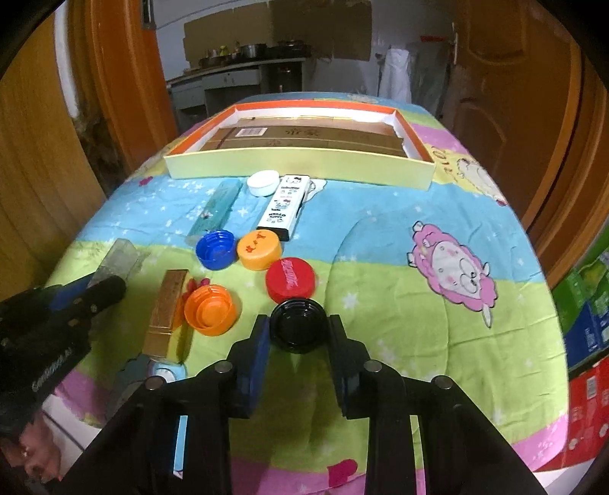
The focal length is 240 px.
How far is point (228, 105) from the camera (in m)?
1.69
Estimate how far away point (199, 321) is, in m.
0.13
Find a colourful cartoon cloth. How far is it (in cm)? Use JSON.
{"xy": [434, 277], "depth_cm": 14.7}
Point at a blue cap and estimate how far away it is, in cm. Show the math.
Position in the image: (216, 248)
Edge pixels: (198, 259), (236, 240)
Size in pixels = √((236 − 198)² + (259 − 240)²) = 42 px
True size ≈ 3.0 cm
Distance = focal length × true size / size in pixels = 240 × 3.0 / 42 = 17.1 cm
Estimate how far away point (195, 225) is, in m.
0.18
